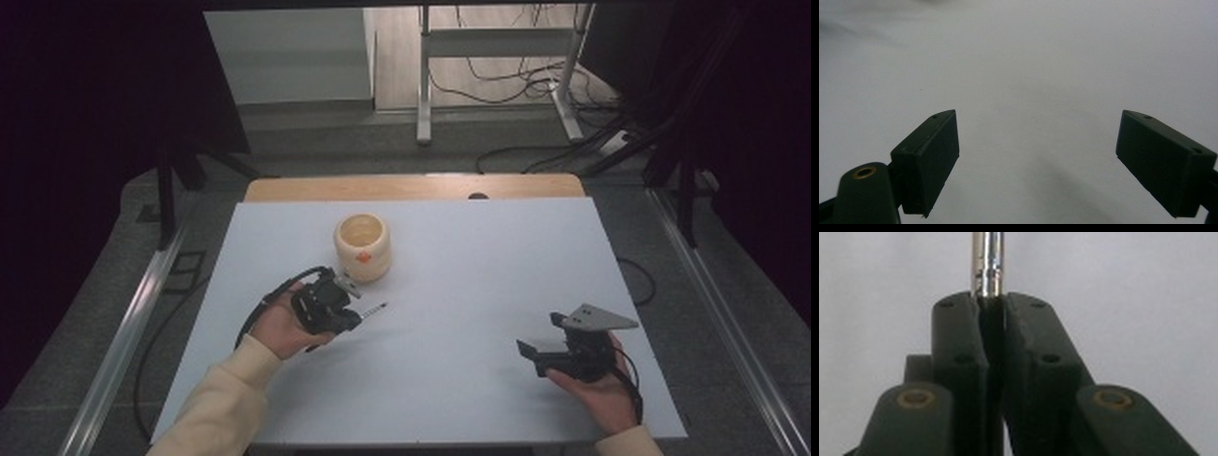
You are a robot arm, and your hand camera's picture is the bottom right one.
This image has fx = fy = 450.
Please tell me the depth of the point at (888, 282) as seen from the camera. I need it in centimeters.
~15.8 cm.
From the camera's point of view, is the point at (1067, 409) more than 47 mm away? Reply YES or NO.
YES.
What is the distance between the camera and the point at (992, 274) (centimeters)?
~12.0 cm.
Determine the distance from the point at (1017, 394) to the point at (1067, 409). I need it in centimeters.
~1.1 cm.
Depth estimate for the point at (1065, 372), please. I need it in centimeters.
~8.8 cm.
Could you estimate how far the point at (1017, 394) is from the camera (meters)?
~0.094 m.
